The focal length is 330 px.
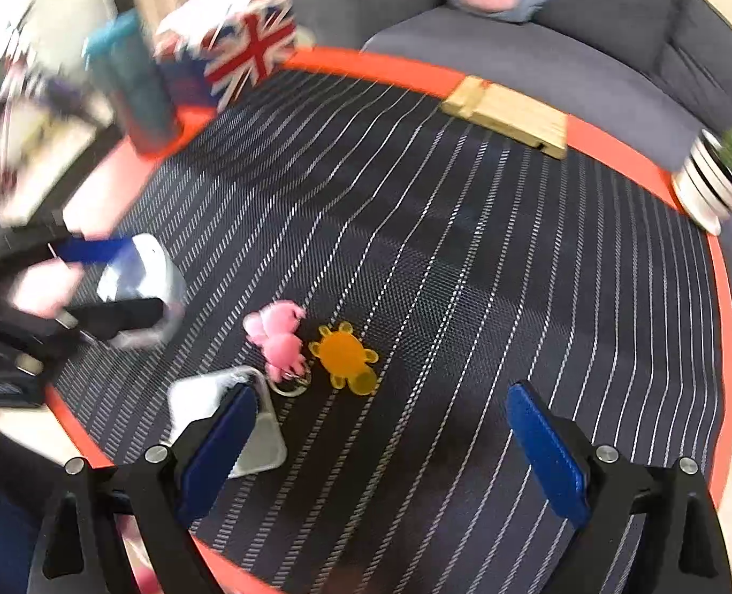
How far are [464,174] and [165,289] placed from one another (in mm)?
228

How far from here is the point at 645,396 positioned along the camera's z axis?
0.16 metres

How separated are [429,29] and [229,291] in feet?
2.08

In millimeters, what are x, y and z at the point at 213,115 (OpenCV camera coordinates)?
(-174, -204, 302)

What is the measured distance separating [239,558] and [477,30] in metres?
0.86

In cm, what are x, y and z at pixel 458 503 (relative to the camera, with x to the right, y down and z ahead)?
(4.9, 11.3, 14.9)

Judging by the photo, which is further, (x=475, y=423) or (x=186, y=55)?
(x=186, y=55)

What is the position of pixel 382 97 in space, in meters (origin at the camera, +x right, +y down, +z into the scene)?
(0.015, -0.208, 0.299)

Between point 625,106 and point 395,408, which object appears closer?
point 395,408

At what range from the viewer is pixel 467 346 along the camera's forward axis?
7.30 inches

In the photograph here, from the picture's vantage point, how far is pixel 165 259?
14.0 cm

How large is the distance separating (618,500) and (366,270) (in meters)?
0.18

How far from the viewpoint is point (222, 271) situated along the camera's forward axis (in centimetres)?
21.3

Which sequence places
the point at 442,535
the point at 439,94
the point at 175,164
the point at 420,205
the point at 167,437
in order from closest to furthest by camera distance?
the point at 442,535
the point at 167,437
the point at 420,205
the point at 175,164
the point at 439,94

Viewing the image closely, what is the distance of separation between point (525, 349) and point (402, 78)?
0.32 metres

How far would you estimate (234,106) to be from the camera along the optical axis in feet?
1.00

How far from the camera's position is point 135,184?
264mm

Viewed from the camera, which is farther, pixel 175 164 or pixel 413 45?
pixel 413 45

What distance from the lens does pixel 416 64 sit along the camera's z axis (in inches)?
13.25

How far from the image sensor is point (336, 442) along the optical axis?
0.545 feet

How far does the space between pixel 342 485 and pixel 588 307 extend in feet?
0.65

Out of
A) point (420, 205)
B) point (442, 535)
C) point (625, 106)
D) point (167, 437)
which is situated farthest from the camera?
point (625, 106)

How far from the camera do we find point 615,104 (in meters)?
0.39
